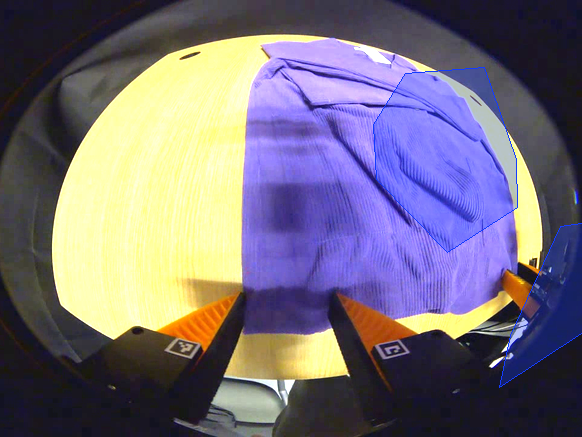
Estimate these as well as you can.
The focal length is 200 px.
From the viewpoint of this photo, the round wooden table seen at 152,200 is 17cm away.
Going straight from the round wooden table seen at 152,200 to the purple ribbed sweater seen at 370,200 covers 22cm.
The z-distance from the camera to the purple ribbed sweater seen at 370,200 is 16cm.
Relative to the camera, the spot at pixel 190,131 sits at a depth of 19cm.
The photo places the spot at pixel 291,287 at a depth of 15cm.
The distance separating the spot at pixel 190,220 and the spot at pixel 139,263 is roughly 8cm.
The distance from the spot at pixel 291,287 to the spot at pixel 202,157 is 17cm.
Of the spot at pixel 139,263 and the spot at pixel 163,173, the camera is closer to the spot at pixel 139,263.
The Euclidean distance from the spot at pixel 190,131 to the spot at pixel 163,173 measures 7cm.
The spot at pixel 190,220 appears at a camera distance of 16cm.
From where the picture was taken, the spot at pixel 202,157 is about 18cm away.
